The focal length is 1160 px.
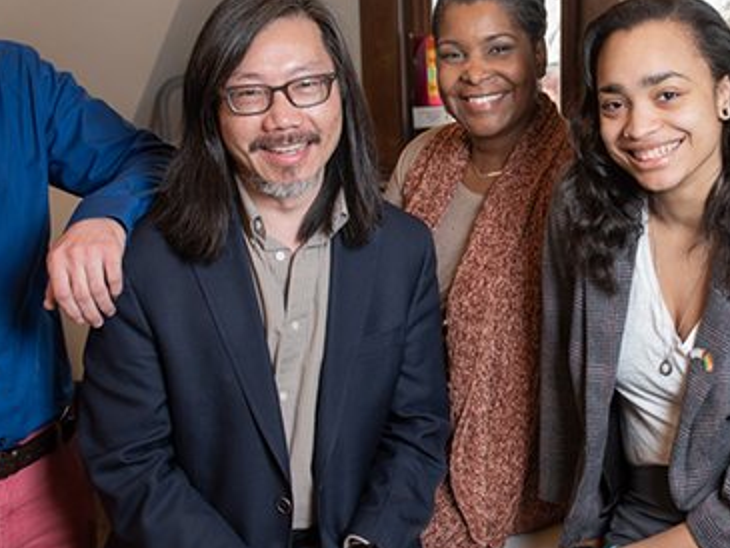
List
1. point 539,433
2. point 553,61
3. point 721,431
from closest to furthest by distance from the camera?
point 721,431, point 539,433, point 553,61

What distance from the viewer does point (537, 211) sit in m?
1.97

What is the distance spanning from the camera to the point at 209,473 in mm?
1717

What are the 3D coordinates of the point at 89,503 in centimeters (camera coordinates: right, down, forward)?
(-48, 40, 206)

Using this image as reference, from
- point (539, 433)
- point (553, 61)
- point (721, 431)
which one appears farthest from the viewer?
point (553, 61)

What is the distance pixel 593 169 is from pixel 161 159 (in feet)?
2.26

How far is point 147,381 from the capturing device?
65.6 inches

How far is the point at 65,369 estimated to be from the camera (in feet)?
6.61

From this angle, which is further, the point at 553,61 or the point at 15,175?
the point at 553,61

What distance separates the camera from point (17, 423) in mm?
1840

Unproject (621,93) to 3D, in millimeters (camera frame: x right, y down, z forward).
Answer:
(365, -258, 1646)

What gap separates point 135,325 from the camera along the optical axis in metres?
1.66

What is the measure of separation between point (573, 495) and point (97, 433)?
76cm

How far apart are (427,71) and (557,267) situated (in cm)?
313

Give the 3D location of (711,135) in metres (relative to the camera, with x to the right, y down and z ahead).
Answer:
(0.50, -0.20, 1.65)

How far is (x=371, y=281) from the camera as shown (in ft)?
5.70

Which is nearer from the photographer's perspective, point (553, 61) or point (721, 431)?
point (721, 431)

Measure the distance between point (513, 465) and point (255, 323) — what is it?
584mm

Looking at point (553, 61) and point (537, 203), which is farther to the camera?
point (553, 61)

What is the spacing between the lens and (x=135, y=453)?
1681 mm

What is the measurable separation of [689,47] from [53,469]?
120 centimetres

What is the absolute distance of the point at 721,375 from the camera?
64.1 inches

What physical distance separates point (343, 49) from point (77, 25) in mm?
2191
